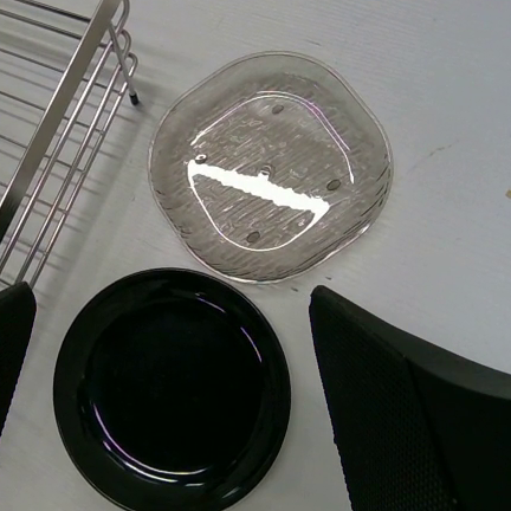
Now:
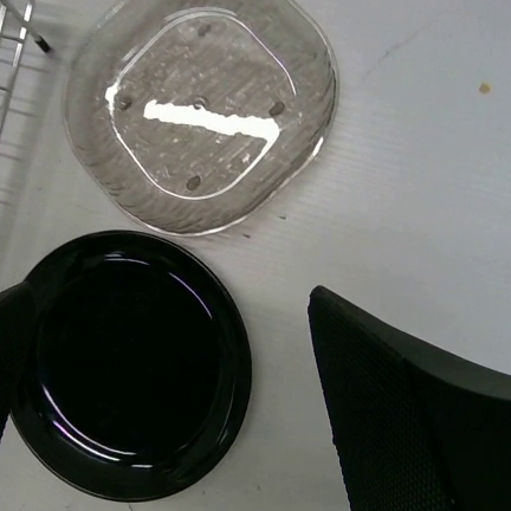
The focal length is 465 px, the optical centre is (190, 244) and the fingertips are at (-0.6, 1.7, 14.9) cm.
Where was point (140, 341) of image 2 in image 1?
[187, 370]
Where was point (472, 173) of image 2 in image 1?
[494, 262]
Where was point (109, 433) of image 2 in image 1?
[150, 452]
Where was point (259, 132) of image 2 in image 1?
[316, 202]
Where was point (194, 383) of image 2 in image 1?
[236, 413]
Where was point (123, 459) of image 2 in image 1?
[162, 477]
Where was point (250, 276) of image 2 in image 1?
[295, 325]
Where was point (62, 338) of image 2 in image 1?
[116, 361]
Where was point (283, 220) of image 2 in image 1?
[329, 280]
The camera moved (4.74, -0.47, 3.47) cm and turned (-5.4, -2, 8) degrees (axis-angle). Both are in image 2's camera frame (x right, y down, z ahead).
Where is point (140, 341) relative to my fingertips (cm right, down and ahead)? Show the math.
Same point in image 1: (187, 370)
Lens distortion: small
Without the rotation = (187, 370) rotated by (5.4, 2, -8) degrees = (217, 322)
Parallax in x = 217 - 140 = 77 px
Pixels from centre = 217 - 190 = 27 px
Depth = (focal length · move right - pixels from centre · move ahead) / parallax = (465 · 4.74 - 27 · 3.47) / 77 = (2204.1 - 93.69) / 77 = 2110.41 / 77 = 27.4 cm
Right of the camera = (x - centre x) · depth / focal length = (140 - 190) · 27.4 / 465 = -2.9 cm
Down from the camera = (y - centre y) · depth / focal length = (341 - 244) · 27.4 / 465 = 5.7 cm
Offset = (right, down, depth) - fingertips = (-2.9, 5.7, 27.4) - (-0.6, 1.7, 14.9) = (-2.3, 4.0, 12.5) cm
If I closed now, would that point be between the fingertips? no
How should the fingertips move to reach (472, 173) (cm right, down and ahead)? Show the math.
Same point in image 1: (494, 262)
Lens distortion: small
Without the rotation = (494, 262) rotated by (5.4, 2, -8) degrees = (516, 173)
Parallax in x = 516 - 472 = 44 px
Pixels from centre = 516 - 190 = 326 px
Depth = (focal length · move right - pixels from centre · move ahead) / parallax = (465 · 4.74 - 326 · 3.47) / 44 = (2204.1 - 1131.22) / 44 = 1072.88 / 44 = 24.4 cm
Right of the camera ≈ 15.0 cm
Down from the camera ≈ -3.8 cm
Offset = (right, down, depth) - fingertips = (15.0, -3.8, 24.4) - (-0.6, 1.7, 14.9) = (15.6, -5.5, 9.5) cm
If I closed now, would that point be between the fingertips? no
